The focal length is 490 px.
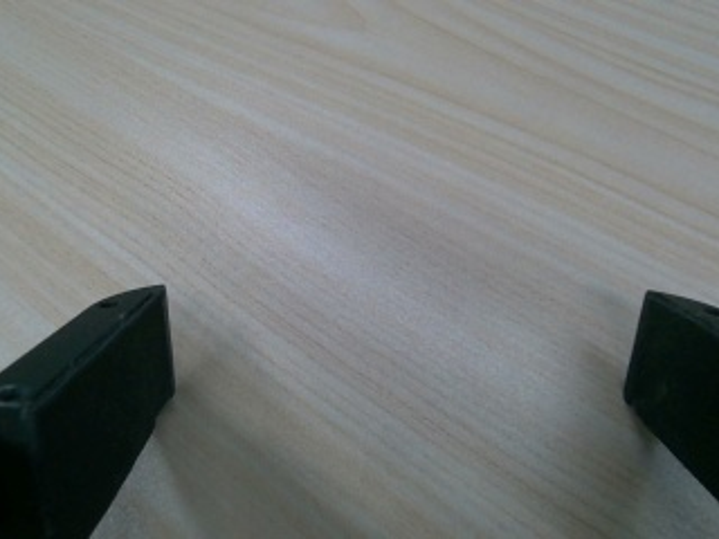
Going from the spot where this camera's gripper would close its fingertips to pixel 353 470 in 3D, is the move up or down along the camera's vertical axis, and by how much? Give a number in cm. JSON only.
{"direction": "down", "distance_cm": 3.2}

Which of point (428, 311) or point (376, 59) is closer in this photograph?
point (428, 311)

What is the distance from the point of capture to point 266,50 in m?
0.14

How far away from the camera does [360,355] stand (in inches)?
4.03

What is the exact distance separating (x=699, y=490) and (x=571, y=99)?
99mm

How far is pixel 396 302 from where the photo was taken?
10.8 centimetres

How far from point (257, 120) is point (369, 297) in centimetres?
6.0

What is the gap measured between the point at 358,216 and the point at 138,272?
0.173 feet

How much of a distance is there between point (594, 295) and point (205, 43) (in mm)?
129

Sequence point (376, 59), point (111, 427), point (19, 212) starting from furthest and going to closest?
point (376, 59)
point (19, 212)
point (111, 427)

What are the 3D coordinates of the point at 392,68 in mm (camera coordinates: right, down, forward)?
(9, -58, 142)

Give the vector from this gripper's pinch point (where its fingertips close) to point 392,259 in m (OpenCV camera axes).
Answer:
(0.001, -0.009, 0.000)

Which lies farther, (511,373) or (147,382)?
(511,373)

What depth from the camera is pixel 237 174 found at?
4.87 inches

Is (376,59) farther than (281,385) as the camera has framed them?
Yes

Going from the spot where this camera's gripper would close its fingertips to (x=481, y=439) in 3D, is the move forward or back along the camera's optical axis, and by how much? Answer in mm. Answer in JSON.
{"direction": "back", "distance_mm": 17}

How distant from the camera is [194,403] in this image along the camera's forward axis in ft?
0.32

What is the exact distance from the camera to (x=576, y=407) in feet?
0.32

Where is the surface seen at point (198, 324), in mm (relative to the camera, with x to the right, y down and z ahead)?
(-35, 12, 105)

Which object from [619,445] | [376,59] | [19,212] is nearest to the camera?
[619,445]

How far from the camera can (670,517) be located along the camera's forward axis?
8.9 centimetres

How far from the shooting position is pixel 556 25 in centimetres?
15.1

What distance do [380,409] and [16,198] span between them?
0.339 ft

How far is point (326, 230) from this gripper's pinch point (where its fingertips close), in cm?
2.2

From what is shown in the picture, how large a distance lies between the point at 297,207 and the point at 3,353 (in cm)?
7.1

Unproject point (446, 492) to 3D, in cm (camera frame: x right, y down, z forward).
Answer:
(1.6, 4.1, 9.1)

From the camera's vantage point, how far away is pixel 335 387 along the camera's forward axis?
0.10 meters
